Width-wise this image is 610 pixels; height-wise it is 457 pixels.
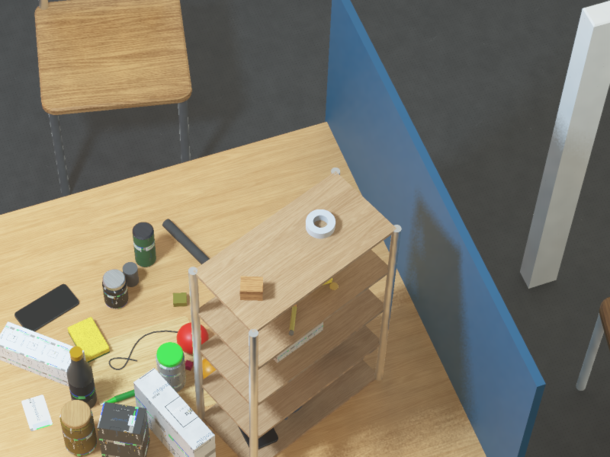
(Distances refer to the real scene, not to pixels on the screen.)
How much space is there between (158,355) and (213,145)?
5.224ft

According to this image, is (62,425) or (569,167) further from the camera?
(569,167)

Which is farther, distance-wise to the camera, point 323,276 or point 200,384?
point 200,384

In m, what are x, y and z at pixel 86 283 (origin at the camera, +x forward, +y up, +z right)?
(4.343, -0.138, -0.545)

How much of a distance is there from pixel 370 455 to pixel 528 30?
221.6cm

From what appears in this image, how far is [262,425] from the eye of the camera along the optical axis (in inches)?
155.35

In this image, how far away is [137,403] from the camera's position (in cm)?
408.2

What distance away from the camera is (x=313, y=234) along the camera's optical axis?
3.65 meters

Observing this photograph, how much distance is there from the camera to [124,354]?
4.23 m

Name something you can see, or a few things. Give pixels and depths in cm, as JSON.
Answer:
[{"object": "box", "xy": [123, 431], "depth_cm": 393.4}, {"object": "card", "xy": [36, 413], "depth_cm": 413.8}]

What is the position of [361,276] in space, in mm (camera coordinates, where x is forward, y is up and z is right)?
(3796, -104, 122)

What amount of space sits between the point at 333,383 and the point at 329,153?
69.3 cm

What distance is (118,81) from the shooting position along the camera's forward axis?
511.5 centimetres

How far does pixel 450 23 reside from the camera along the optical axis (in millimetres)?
5872

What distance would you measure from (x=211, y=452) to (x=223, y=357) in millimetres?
270

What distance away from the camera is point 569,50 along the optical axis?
5.82m

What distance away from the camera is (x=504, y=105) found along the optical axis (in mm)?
5682

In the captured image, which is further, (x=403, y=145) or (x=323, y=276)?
(x=403, y=145)
